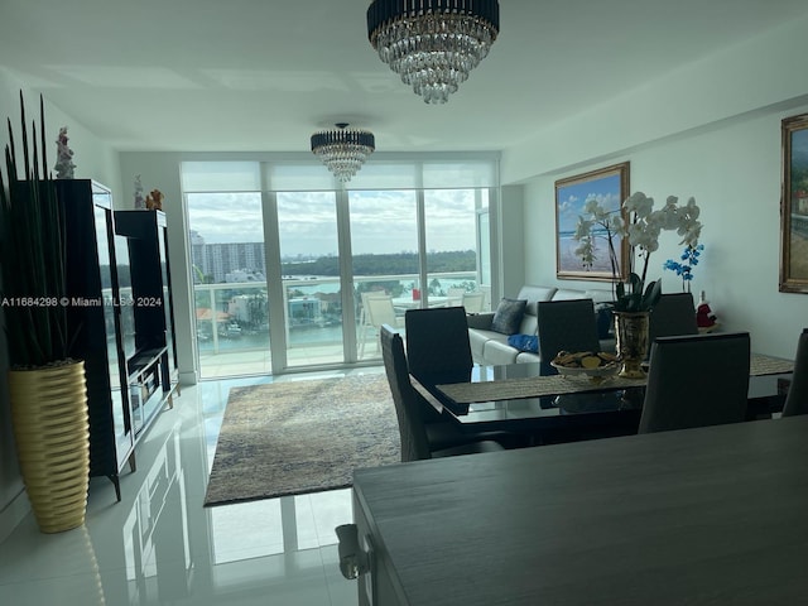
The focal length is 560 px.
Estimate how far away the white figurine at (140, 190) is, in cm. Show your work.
Opposite edges: (140, 175), (140, 210)
True size ~ 31.1 cm
Size in the image = 210 - 175 = 35 px
Distance = focal length * true size / size in the image = 560 * 31.1 / 35 = 497.6 cm
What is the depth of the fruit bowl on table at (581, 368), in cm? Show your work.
Opposite edges: (550, 364), (620, 366)
True size ~ 31.8 cm
Size in the image = sqrt((620 - 550)**2 + (366 - 364)**2) = 70 px
Distance = focal length * true size / size in the image = 560 * 31.8 / 70 = 254.4 cm
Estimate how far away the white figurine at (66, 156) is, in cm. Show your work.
Opposite edges: (66, 127), (63, 179)
True size ~ 29.6 cm
Size in the image = sqrt((66 - 63)**2 + (179 - 127)**2) = 52 px
Distance = focal length * true size / size in the image = 560 * 29.6 / 52 = 318.8 cm
